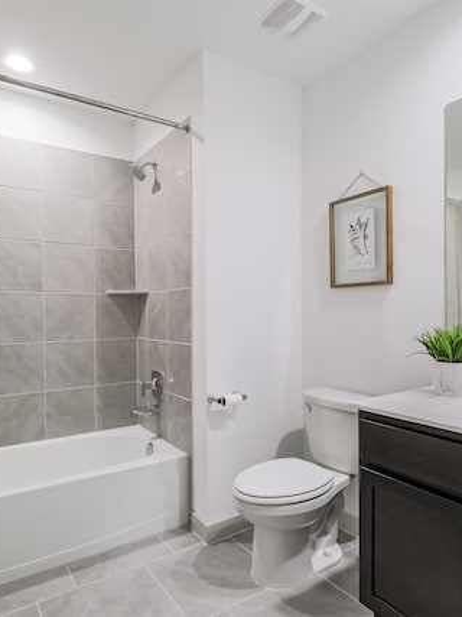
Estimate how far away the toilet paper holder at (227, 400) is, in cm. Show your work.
Endpoints: (207, 402), (248, 396)
Physical size ~ 21.1 cm
Size in the image = sqrt((248 - 207)**2 + (402 - 396)**2) = 41 px
Focal length ~ 400 px
Depth = focal length * physical size / size in the image = 400 * 21.1 / 41 = 205.9 cm
